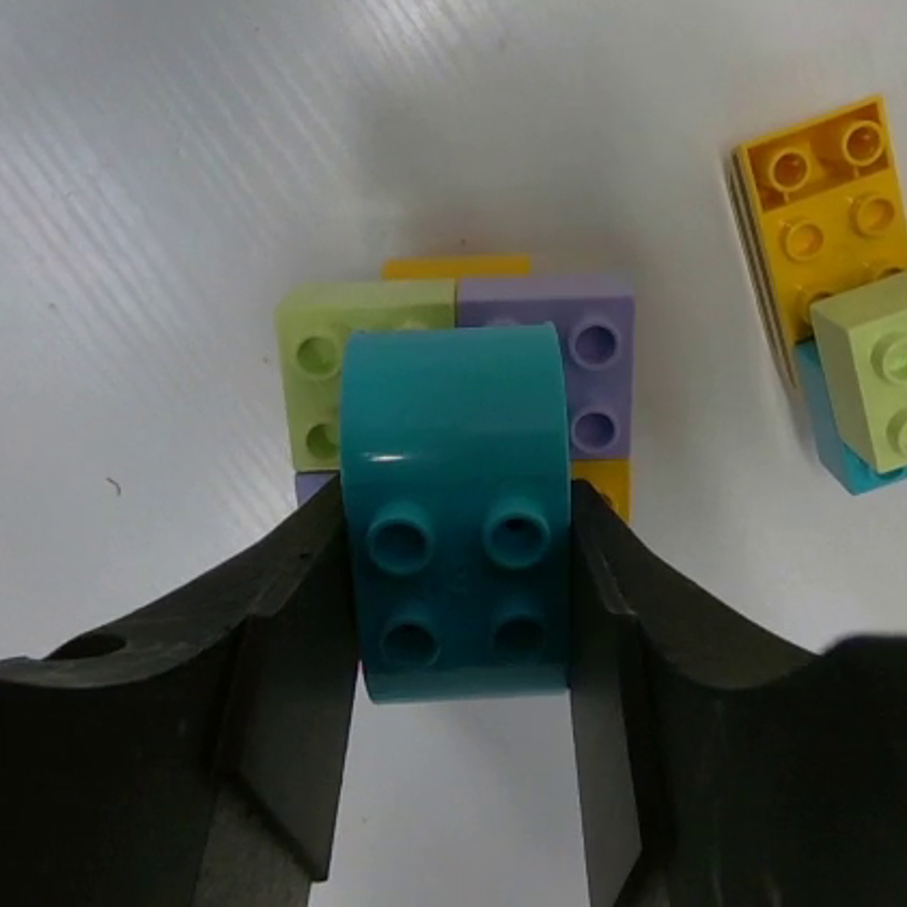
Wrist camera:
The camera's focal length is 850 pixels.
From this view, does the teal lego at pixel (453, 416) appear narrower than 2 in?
yes

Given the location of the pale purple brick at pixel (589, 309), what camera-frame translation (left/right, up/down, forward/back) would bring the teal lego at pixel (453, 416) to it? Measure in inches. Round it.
right 1 in, up 1 in, forward 1 in

